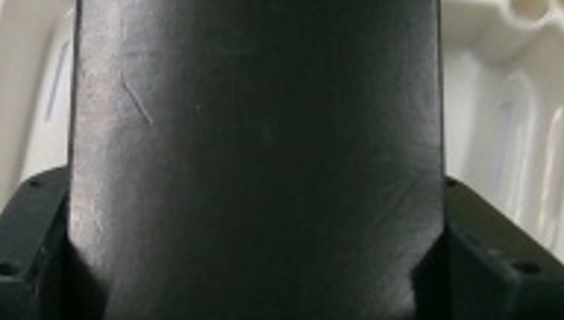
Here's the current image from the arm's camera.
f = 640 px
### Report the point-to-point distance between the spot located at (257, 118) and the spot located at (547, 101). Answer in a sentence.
The Euclidean distance from the spot located at (257, 118) to the spot located at (547, 101) measures 17.4cm.

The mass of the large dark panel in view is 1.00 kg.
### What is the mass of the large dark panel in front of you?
1.00 kg

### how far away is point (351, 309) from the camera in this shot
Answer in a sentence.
In camera coordinates, point (351, 309) has a depth of 8.4cm.

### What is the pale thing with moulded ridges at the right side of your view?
A white moulded surface, possibly a tray

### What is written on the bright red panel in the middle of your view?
The panel is black, with no visible writing

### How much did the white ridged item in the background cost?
I can't tell its price from this photo.

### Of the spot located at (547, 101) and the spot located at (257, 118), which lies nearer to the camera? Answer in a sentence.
Out of the spot located at (547, 101) and the spot located at (257, 118), closest to the camera is the spot located at (257, 118).

